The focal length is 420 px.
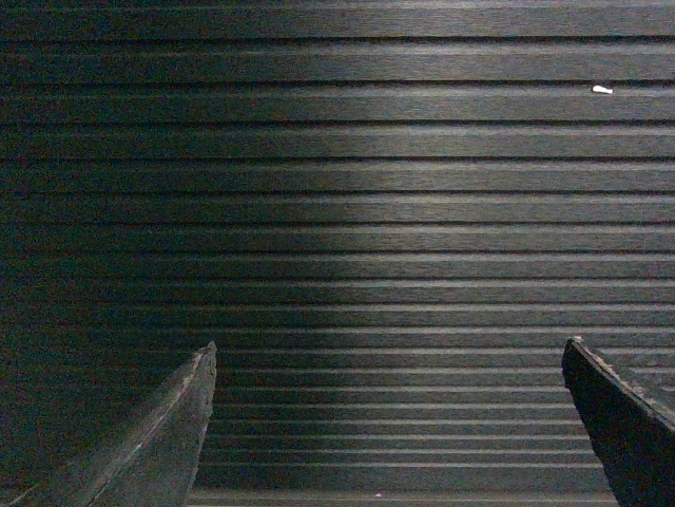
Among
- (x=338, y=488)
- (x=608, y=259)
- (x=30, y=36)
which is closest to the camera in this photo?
(x=30, y=36)

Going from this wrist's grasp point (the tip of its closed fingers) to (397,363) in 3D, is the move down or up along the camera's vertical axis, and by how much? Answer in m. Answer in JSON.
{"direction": "down", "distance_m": 0.063}

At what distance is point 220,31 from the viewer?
0.235 m

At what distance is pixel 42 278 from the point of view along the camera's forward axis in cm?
32.1

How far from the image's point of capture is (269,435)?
1.321 feet

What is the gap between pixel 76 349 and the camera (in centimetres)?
34.8

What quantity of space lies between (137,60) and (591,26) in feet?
0.845

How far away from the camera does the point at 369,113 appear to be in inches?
10.12

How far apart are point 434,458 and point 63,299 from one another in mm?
357

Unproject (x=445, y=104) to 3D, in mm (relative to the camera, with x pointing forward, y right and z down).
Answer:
(254, 60, -95)

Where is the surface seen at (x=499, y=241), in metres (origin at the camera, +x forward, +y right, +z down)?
(0.305, 0.111, -0.015)

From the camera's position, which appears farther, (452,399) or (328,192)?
(452,399)

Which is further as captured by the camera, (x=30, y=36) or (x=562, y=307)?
(x=562, y=307)

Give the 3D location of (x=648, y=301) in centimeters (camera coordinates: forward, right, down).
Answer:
(32.4, 23.2, 3.0)

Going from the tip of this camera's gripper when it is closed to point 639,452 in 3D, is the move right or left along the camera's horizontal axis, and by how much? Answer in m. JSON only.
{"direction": "right", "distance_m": 0.042}

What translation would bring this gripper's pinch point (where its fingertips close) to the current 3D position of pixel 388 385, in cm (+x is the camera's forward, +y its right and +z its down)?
(26.9, 2.8, 8.5)

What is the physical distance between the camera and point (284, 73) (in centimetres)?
24.6

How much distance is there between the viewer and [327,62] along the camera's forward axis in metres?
0.243

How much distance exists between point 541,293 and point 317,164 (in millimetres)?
196

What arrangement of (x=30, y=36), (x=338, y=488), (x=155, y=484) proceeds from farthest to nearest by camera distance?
(x=338, y=488), (x=30, y=36), (x=155, y=484)

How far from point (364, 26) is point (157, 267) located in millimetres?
218

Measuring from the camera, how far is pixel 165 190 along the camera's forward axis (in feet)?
0.934

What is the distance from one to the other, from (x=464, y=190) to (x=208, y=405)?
23.8 cm

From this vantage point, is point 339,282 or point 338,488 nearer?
point 339,282

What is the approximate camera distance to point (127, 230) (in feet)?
0.986

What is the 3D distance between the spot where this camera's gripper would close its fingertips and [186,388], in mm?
44

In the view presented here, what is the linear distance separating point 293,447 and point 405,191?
0.274m
